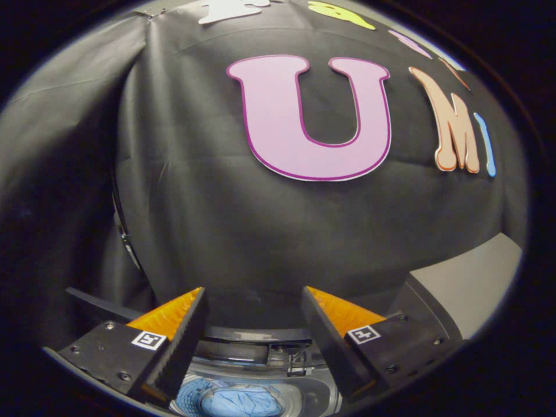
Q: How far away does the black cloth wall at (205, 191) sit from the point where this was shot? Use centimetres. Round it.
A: 28 cm.
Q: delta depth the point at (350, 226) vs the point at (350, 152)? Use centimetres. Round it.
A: 4 cm.
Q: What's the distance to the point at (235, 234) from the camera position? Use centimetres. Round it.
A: 30 cm.
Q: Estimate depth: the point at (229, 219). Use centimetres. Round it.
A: 30 cm.
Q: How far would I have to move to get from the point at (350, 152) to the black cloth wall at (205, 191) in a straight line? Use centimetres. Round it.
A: 23 cm.
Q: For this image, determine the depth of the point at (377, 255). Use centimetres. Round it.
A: 32 cm.
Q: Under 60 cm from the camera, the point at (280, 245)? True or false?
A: True.
